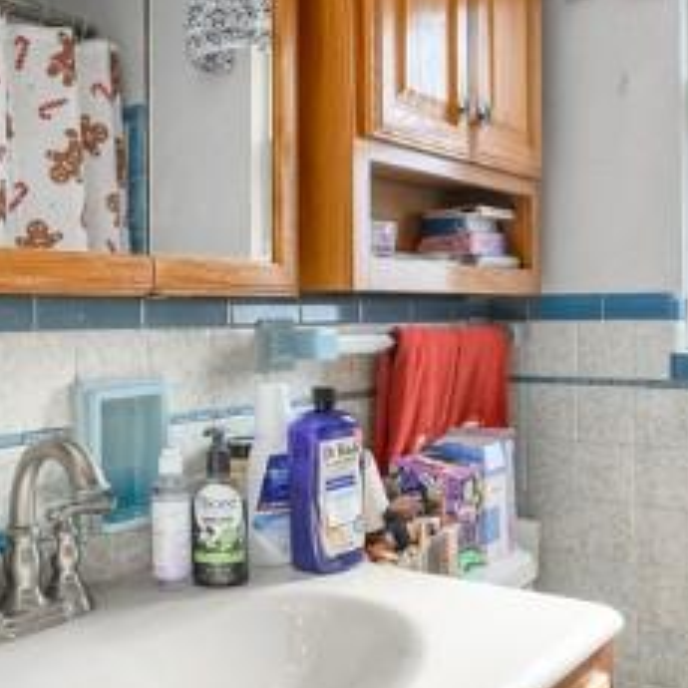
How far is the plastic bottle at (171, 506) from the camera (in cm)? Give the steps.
Edges: (170, 444), (170, 586)
Physical size ≈ 18.4 cm
Size in the image = 586 − 444 = 142 px
Focal length ≈ 930 px
Depth = focal length × physical size ÷ size in the image = 930 × 18.4 ÷ 142 = 120.5 cm
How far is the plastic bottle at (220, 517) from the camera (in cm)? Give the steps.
Edges: (219, 427), (219, 588)
Physical size ≈ 20.5 cm
Size in the image = 588 − 427 = 161 px
Depth = focal length × physical size ÷ size in the image = 930 × 20.5 ÷ 161 = 118.4 cm
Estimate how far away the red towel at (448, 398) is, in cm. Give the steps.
Edges: (404, 325), (404, 458)
Physical size ≈ 24.8 cm
Size in the image = 458 − 325 = 133 px
Depth = focal length × physical size ÷ size in the image = 930 × 24.8 ÷ 133 = 173.4 cm
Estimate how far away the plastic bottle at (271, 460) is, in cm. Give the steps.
Edges: (272, 376), (267, 568)
Physical size ≈ 26.9 cm
Size in the image = √((272 − 267)² + (568 − 376)²) = 192 px
Depth = focal length × physical size ÷ size in the image = 930 × 26.9 ÷ 192 = 130.3 cm
